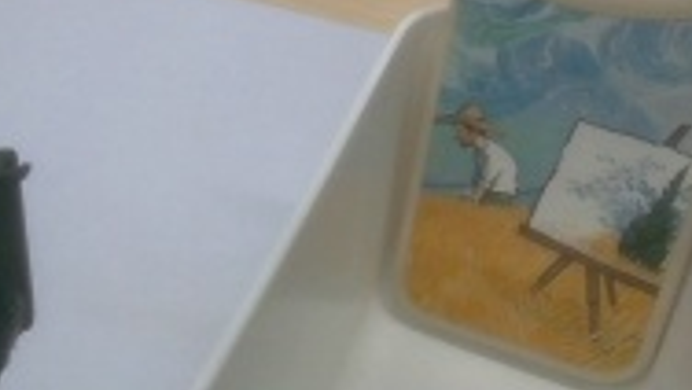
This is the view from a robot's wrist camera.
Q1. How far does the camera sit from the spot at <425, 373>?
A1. 25.7cm

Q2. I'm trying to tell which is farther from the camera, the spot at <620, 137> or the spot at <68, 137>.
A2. The spot at <68, 137>

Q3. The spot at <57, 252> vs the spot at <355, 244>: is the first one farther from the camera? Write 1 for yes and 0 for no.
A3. 1

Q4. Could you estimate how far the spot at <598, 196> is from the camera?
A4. 22.7cm

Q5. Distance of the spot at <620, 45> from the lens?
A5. 21.0cm

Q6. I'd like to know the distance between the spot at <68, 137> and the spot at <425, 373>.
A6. 18.1cm

